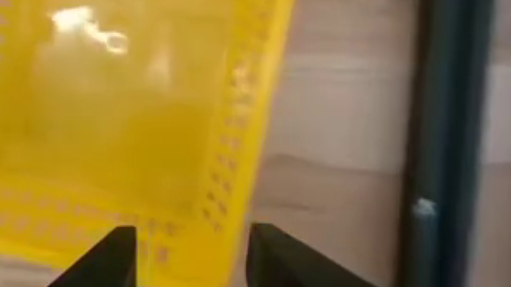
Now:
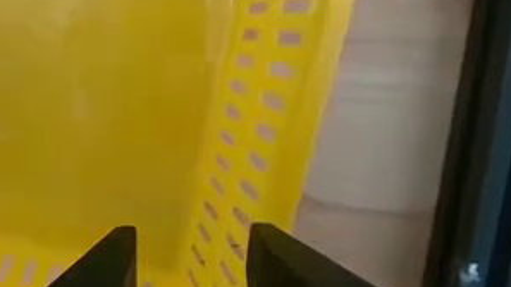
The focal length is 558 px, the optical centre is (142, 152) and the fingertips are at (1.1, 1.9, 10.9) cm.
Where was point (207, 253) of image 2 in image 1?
[213, 205]
